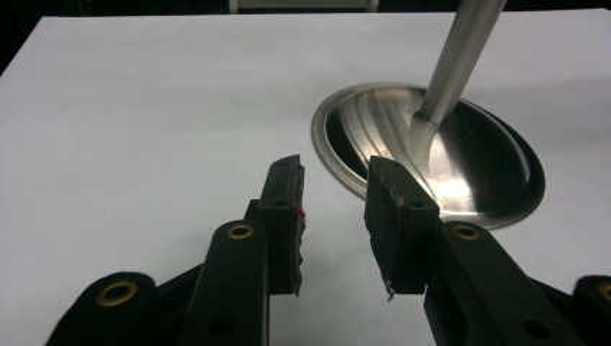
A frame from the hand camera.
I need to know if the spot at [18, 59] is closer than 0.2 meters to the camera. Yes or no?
No.

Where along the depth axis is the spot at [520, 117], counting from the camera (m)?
0.242 meters.

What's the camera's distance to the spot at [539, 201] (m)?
0.174 meters.

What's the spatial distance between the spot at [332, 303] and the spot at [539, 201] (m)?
0.135 meters.

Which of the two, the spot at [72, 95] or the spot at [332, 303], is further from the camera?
The spot at [72, 95].

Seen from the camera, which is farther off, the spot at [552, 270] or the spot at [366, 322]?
The spot at [552, 270].

